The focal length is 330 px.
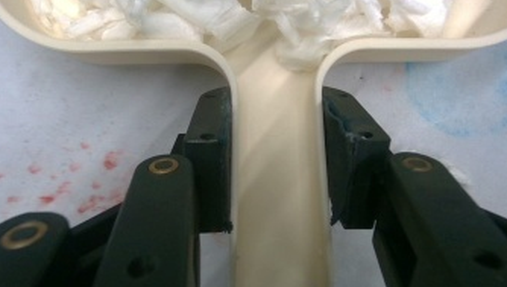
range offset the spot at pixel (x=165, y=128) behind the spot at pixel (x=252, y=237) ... 2.1 centimeters
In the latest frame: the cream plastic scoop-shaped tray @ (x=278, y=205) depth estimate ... 9.7 centimeters
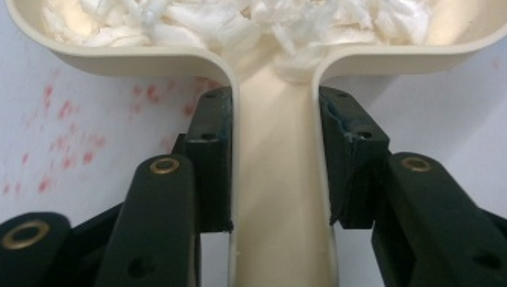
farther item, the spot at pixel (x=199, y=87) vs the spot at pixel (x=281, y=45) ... the spot at pixel (x=199, y=87)
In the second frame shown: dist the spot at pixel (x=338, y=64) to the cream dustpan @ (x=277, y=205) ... 4.4 centimeters
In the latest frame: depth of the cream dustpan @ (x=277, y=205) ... 9.4 centimeters
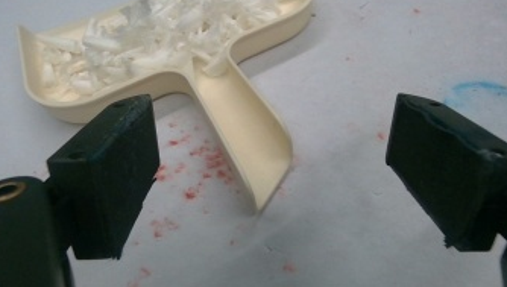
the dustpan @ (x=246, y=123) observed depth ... 16.9 centimeters
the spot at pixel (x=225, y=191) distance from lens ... 15.0 centimeters
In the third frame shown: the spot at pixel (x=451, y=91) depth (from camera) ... 16.7 centimeters
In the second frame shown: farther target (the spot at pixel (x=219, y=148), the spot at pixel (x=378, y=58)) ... the spot at pixel (x=378, y=58)
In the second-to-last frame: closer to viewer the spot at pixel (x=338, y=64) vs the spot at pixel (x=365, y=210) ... the spot at pixel (x=365, y=210)
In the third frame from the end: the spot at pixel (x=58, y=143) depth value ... 11.5 centimeters
